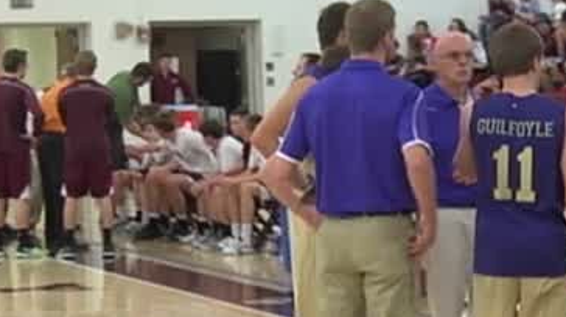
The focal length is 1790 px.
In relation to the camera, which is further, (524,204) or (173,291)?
(173,291)

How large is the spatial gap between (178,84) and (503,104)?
51.1ft

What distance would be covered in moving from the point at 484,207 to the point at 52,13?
17.9 metres

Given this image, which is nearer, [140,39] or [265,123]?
[265,123]

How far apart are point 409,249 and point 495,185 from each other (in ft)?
1.27

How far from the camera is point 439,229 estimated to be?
23.1 ft

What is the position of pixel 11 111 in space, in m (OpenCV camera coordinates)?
(-2.24, -0.39, 14.95)

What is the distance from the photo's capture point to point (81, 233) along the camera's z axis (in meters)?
16.5

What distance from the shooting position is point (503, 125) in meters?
6.11

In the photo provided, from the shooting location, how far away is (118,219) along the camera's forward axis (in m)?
17.6

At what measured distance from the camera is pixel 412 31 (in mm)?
23345

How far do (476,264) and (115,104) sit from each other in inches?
416

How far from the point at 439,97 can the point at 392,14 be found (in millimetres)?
968

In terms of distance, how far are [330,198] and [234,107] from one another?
18087 mm

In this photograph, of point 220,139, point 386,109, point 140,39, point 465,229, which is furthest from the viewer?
point 140,39

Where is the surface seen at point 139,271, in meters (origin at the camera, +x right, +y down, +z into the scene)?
(-1.13, 0.89, 14.21)

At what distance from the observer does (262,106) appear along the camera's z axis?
24319 mm

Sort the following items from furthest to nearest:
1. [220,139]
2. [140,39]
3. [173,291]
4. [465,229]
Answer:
[140,39]
[220,139]
[173,291]
[465,229]

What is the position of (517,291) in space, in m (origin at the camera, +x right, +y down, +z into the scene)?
(0.80, 0.46, 6.10)

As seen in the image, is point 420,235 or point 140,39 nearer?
point 420,235

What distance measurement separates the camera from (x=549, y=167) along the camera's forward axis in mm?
6078

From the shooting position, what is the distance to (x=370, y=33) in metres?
6.07

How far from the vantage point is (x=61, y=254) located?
15.4 m
